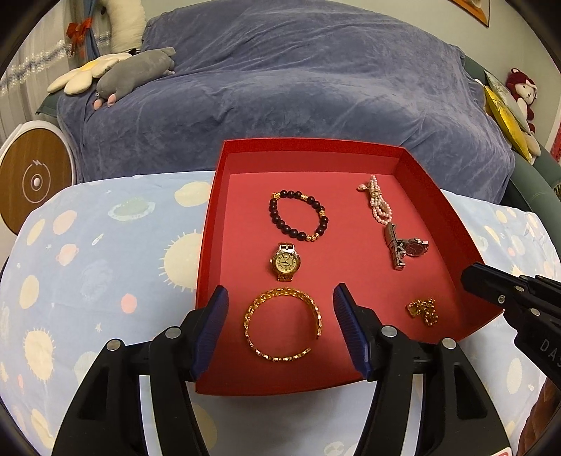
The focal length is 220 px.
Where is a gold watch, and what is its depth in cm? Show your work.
Location: (285, 262)
Opposite edges: (273, 256), (297, 269)
Size in pixels = sqrt((297 - 273)**2 + (269 - 256)**2) = 27 px
True size ~ 2.2 cm
Distance = focal length * true size / size in pixels = 220 * 2.2 / 27 = 17.9 cm
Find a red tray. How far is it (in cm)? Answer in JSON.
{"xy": [240, 238], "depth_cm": 20.3}
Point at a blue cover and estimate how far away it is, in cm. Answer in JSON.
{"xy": [318, 68], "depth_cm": 73.0}
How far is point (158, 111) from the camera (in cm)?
57.3
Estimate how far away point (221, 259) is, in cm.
18.7
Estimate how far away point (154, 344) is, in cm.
6.4
